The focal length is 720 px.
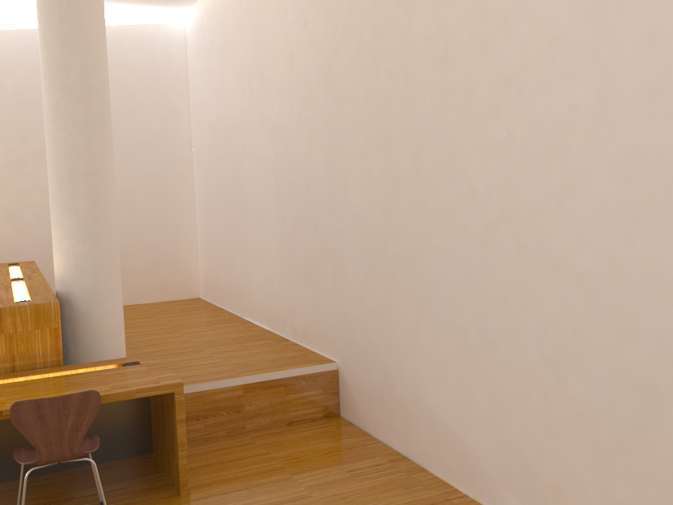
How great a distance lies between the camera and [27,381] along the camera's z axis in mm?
3849

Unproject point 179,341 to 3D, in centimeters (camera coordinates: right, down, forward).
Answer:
(-129, 72, 587)

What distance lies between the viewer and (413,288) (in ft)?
13.0

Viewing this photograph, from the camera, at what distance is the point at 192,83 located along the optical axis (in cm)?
788

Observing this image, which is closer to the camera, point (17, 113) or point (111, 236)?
point (111, 236)

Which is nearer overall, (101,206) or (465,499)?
(465,499)

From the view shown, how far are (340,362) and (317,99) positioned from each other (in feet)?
5.97

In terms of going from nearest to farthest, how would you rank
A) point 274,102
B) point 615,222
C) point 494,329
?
point 615,222 → point 494,329 → point 274,102

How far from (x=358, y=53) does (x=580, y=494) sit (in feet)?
8.93

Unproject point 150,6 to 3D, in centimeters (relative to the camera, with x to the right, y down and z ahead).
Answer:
(-200, -265, 762)

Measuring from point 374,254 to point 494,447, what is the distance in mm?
1389

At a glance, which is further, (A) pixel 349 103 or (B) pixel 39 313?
(A) pixel 349 103

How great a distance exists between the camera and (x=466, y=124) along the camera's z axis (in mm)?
3418

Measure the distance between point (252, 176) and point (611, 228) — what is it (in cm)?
405

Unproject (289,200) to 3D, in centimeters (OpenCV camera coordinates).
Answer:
(-36, -40, 553)

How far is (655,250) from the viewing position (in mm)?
2506

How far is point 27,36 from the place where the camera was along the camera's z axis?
7295mm

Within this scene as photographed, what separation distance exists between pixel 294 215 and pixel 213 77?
240cm

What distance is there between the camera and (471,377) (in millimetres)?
3558

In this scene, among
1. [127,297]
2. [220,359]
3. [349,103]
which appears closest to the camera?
[349,103]

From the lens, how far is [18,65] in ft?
23.9

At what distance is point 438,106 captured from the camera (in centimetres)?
361

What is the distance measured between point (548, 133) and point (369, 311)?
189 centimetres
